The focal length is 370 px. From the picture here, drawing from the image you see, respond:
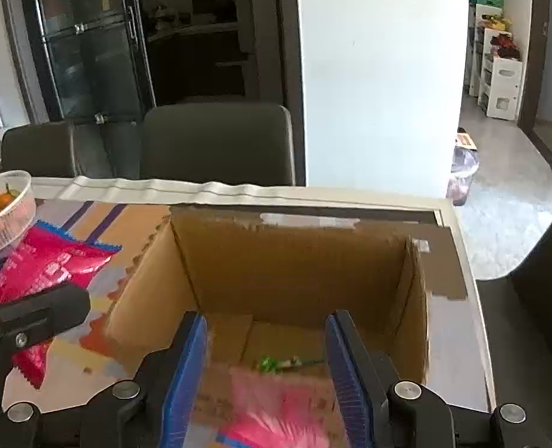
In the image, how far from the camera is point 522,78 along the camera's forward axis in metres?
2.594

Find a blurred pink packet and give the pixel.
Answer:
(284, 426)

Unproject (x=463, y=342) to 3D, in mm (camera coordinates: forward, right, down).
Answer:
(376, 221, 139)

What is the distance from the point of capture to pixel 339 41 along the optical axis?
1.159 metres

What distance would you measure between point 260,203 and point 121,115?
1421mm

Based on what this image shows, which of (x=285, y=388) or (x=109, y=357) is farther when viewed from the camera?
(x=109, y=357)

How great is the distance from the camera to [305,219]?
0.595 meters

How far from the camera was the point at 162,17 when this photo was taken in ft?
10.810

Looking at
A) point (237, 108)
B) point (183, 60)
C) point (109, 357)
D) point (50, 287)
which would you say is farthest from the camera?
point (183, 60)

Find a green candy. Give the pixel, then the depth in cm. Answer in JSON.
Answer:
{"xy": [276, 363], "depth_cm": 36.2}

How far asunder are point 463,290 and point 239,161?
52.4cm

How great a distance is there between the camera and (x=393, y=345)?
1.139 feet

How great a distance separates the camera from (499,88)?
108.58 inches

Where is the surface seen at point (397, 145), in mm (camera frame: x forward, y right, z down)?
(1342, 469, -302)

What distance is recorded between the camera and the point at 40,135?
2.753 feet

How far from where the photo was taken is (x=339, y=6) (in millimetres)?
1082

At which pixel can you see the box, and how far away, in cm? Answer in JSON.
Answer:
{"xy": [147, 283], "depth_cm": 31.1}

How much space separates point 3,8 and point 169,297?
6.730 feet

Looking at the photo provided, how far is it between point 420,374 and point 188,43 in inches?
140.12

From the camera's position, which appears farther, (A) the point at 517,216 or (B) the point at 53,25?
(A) the point at 517,216
